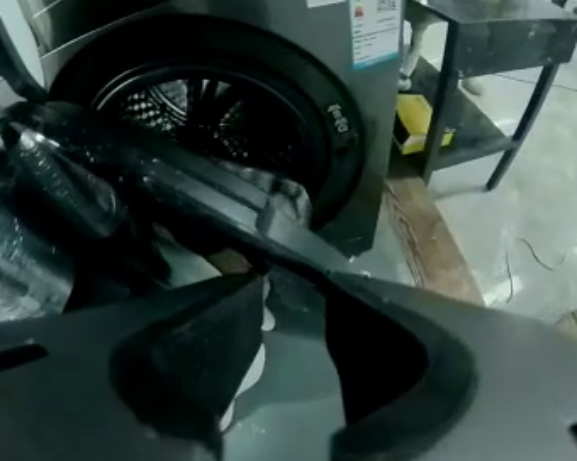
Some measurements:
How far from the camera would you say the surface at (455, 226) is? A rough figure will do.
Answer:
101 centimetres
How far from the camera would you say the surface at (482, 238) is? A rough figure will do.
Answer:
96 centimetres
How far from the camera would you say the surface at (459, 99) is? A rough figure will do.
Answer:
88 centimetres
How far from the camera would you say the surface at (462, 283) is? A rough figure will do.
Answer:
67 centimetres
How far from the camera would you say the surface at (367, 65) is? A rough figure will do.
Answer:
23 centimetres
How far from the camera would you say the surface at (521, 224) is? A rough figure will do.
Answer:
94 centimetres
